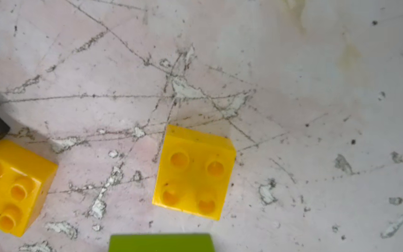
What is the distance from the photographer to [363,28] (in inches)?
5.85

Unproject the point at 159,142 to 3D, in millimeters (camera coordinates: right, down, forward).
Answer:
(-22, 7, 155)

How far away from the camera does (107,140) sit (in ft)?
0.50

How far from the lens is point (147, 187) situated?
0.526ft

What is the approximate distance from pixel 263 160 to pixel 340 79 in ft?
0.16

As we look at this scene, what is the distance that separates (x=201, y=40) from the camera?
145 mm

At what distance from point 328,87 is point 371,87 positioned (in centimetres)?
1.9

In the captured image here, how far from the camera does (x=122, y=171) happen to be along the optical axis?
158 mm

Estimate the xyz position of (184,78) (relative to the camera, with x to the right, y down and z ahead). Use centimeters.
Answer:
(-0.9, -2.1, 14.8)

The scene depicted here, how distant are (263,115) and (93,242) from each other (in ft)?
0.36

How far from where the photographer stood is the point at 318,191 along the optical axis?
0.546ft

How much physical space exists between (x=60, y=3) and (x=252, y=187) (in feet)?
0.41

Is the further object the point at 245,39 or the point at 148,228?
the point at 148,228

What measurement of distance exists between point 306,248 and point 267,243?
20 millimetres

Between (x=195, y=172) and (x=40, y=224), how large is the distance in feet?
0.31

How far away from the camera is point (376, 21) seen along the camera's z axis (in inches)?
5.83

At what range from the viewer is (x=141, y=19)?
0.14m

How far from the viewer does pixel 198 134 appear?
0.492 feet

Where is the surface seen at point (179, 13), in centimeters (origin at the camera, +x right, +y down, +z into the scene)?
(-1.1, -4.8, 14.1)

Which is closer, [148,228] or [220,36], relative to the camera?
[220,36]
